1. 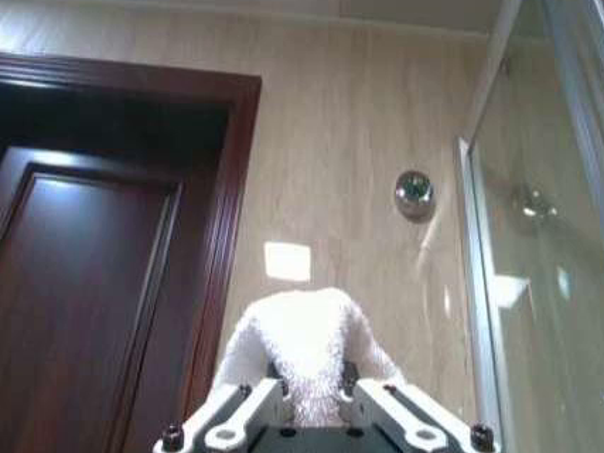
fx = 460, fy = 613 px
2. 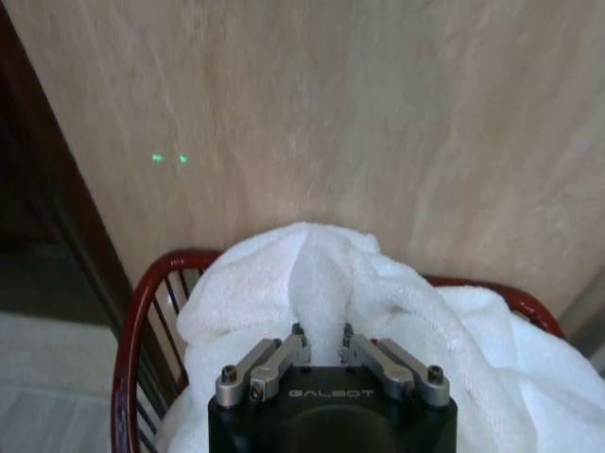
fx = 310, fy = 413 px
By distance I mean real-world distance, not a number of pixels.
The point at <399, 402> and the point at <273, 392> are fifty-one millimetres apart.
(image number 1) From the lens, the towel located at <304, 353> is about one hundred ninety-seven millimetres away.
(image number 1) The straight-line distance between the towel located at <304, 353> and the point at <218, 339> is seven hundred thirty millimetres.
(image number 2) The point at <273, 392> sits one hundred twenty-five millimetres from the camera.
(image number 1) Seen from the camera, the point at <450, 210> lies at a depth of one thousand sixty-nine millimetres.
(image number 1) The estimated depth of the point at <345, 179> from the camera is one thousand one hundred one millimetres.
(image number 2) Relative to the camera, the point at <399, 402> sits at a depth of one hundred twenty-two millimetres.
